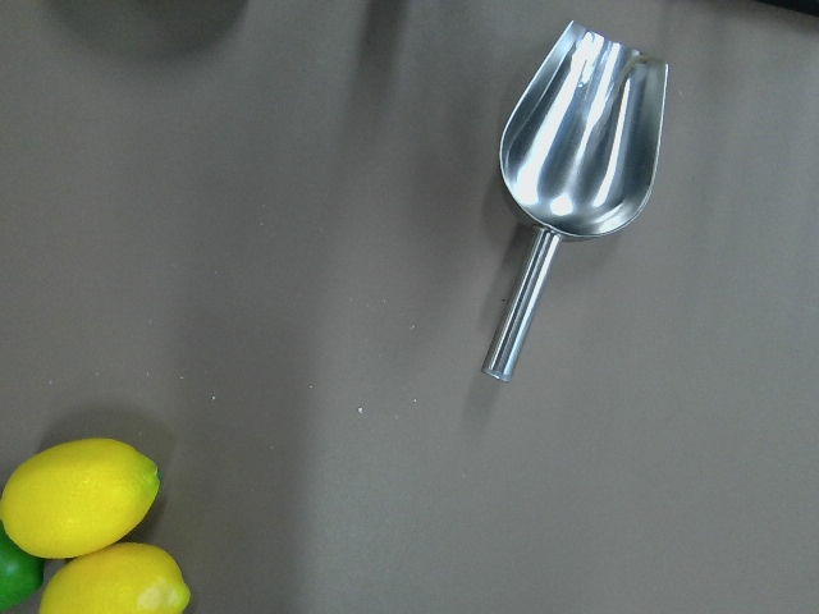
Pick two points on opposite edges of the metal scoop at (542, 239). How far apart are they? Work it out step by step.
True size ≈ 23.1 cm
Edge pixels: (484, 371), (627, 48)
Apparent size = √((627 - 484)² + (371 - 48)²) = 353 px
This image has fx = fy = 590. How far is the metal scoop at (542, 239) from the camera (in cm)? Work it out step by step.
Depth = focal length · true size / apparent size = 590 · 23.1 / 353 = 38.6 cm
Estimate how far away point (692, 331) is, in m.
0.405
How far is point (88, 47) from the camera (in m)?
0.382
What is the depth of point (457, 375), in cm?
40.0
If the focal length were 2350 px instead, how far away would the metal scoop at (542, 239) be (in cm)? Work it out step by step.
Depth = focal length · true size / apparent size = 2350 · 23.1 / 353 = 153.8 cm
